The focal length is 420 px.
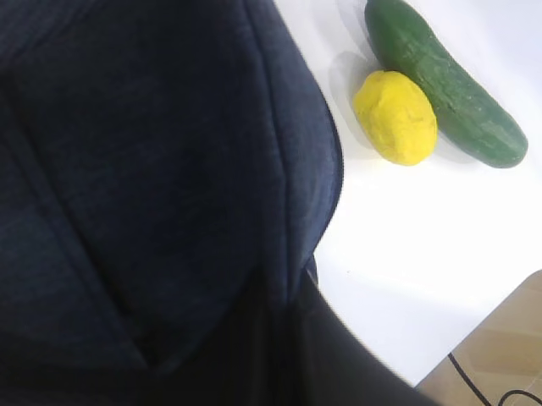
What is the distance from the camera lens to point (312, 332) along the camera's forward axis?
0.084m

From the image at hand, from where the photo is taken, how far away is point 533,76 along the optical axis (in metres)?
0.366

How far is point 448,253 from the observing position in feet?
1.118

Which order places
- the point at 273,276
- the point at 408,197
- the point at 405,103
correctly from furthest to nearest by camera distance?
the point at 408,197 > the point at 405,103 > the point at 273,276

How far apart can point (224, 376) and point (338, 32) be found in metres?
0.276

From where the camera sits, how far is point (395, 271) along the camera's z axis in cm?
32.3

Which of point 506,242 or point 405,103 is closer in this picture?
point 405,103

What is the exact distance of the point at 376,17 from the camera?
280 mm

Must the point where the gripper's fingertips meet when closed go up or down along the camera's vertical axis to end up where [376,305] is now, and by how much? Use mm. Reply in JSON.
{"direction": "down", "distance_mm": 53}

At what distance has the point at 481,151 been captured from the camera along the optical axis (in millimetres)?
306

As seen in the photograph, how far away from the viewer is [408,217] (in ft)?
1.068

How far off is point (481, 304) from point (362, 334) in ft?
0.388

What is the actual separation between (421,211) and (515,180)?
0.102m

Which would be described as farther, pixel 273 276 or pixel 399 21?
pixel 399 21

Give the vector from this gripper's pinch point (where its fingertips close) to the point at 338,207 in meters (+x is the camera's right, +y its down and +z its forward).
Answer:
(0.046, -0.022, 0.182)

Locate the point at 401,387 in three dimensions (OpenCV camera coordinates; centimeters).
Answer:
(2.1, 3.1, 6.6)

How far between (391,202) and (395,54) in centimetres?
10.9

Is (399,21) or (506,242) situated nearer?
(399,21)

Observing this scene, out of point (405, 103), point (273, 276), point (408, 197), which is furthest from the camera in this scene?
point (408, 197)

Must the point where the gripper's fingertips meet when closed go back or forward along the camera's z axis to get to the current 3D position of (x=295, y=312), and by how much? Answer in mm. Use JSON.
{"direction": "back", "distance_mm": 27}

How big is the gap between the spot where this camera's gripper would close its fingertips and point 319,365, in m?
0.048

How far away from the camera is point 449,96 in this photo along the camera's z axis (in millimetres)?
277

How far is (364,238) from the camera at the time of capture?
31.1cm

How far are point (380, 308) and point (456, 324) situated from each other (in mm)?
79

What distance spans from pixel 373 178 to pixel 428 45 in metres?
0.098

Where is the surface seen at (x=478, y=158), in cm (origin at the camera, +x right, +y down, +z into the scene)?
(15.6, -2.3, 31.7)

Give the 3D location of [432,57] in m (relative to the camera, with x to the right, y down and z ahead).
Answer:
(0.104, -0.085, 0.271)
